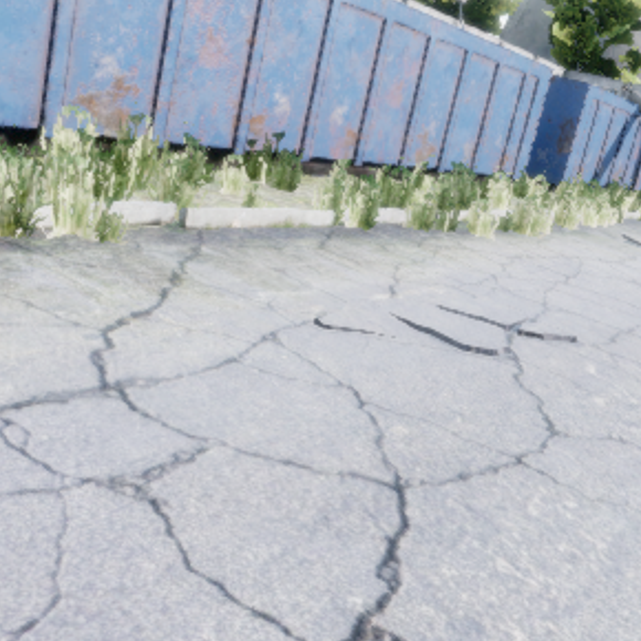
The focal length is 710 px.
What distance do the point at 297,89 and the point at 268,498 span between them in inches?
253

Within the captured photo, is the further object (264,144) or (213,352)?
(264,144)

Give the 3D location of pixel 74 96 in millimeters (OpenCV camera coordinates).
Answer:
(-1995, -1901, 6211)

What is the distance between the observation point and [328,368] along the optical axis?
3317 millimetres

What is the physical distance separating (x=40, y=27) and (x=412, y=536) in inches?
206

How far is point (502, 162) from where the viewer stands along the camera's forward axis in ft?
38.7

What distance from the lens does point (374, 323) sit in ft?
12.9

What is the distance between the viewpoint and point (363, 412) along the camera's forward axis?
9.70 ft

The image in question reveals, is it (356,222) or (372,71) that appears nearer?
(356,222)

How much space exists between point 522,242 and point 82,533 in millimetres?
6384

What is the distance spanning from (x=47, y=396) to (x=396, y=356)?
1.61m

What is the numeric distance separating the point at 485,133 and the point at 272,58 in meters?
4.76

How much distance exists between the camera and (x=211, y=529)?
2.12m

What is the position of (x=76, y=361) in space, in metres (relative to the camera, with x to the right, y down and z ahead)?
(-0.90, 0.14, 2.95)

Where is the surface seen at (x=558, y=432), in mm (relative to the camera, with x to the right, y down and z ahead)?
(1076, 497, 3099)

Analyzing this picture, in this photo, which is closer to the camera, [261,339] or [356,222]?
[261,339]

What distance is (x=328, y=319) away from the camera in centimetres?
384

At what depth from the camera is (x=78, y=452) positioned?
93.7 inches

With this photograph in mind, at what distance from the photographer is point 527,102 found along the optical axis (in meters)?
11.7

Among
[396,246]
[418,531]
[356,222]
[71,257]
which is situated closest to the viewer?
[418,531]

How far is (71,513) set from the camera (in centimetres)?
210

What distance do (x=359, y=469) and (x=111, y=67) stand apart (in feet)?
16.5

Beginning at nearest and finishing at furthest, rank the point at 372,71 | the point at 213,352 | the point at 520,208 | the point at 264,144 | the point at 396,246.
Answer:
the point at 213,352
the point at 396,246
the point at 264,144
the point at 520,208
the point at 372,71
